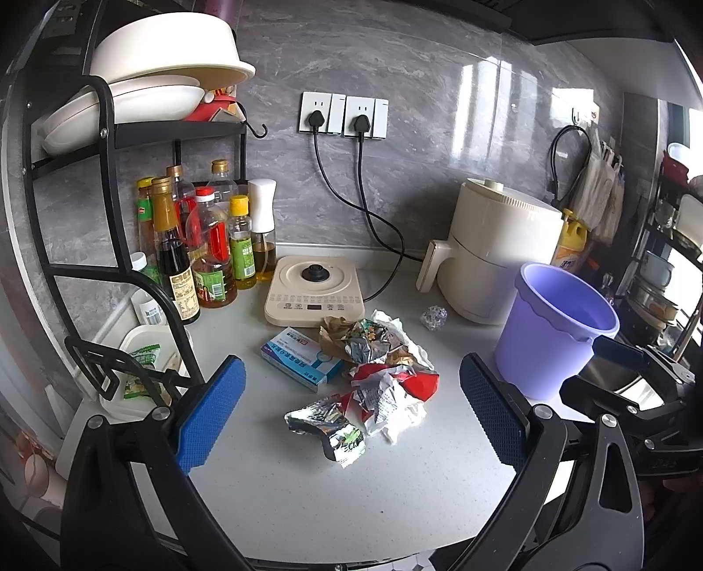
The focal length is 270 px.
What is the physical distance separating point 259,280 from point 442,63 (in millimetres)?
626

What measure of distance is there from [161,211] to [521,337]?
55.5 centimetres

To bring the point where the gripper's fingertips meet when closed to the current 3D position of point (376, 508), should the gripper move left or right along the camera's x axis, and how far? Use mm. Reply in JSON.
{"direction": "right", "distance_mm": 27}

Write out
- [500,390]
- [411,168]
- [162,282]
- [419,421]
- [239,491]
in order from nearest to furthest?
[500,390], [239,491], [419,421], [162,282], [411,168]

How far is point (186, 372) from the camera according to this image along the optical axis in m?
0.326

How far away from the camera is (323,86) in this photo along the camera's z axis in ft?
1.424

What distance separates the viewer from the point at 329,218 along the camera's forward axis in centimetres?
58.8

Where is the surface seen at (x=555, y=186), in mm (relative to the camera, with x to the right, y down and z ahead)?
(567, -264, 555)

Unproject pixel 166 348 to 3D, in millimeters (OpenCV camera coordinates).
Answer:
(-281, 101, 334)

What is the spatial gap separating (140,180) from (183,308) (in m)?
0.229

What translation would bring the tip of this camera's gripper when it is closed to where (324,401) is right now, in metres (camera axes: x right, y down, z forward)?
(-0.031, 0.108, 0.170)

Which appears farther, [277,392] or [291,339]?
[291,339]

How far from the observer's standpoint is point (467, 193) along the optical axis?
46.3 cm

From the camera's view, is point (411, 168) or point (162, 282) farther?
point (411, 168)

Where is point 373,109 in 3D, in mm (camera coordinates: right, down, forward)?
(46, -346, 462)

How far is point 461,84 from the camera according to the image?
1.443 ft

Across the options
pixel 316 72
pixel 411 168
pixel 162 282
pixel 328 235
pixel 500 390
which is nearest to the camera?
pixel 500 390

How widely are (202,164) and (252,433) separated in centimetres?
52.2

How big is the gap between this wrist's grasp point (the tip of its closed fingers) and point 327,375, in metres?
0.234

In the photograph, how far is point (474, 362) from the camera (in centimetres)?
9.5

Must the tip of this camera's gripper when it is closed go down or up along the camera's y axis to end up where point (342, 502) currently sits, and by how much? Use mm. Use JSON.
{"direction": "down", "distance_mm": 193}

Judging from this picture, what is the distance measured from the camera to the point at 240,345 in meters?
0.393

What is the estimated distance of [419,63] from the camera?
41.5 centimetres

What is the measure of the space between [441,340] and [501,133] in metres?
0.503

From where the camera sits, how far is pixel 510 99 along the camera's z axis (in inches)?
17.80

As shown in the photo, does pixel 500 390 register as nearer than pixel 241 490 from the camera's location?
Yes

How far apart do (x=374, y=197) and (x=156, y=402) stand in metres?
0.542
